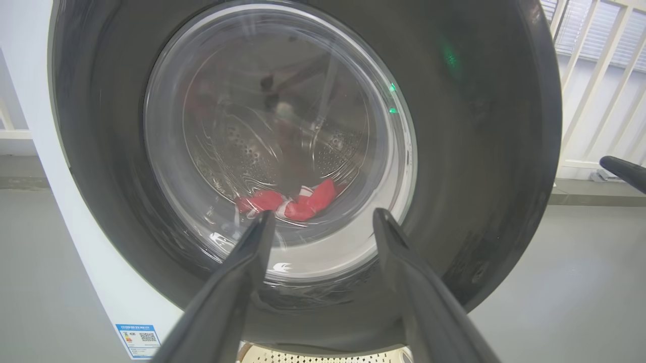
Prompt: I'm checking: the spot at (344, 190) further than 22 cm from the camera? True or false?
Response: true

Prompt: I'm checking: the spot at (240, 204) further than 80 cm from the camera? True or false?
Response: false

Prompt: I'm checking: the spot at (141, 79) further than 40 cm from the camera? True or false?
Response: false

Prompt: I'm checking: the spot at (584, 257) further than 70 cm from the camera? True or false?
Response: true

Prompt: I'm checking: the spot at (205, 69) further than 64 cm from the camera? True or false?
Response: false

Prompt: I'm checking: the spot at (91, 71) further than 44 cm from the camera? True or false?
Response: false

